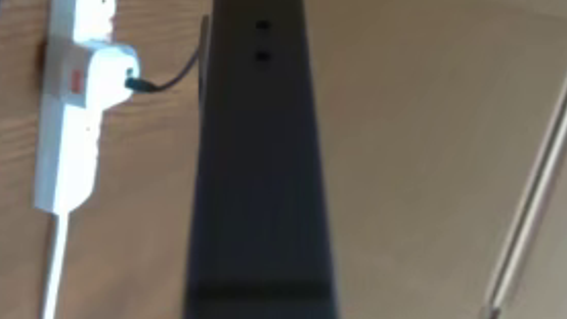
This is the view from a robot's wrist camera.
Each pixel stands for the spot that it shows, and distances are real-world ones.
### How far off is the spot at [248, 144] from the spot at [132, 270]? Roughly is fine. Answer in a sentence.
The direct distance between the spot at [132, 270] and the spot at [248, 144] works out to 744 millimetres.

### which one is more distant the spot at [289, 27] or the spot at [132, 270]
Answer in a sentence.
Comparing the spot at [132, 270] and the spot at [289, 27], the more distant object is the spot at [132, 270].

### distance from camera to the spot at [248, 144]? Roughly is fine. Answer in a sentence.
The image puts the spot at [248, 144] at a depth of 92 millimetres.

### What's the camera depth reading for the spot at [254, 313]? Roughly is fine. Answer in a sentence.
The spot at [254, 313] sits 74 millimetres from the camera.

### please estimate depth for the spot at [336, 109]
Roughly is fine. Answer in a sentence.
From where the picture was taken, the spot at [336, 109] is about 881 millimetres away.

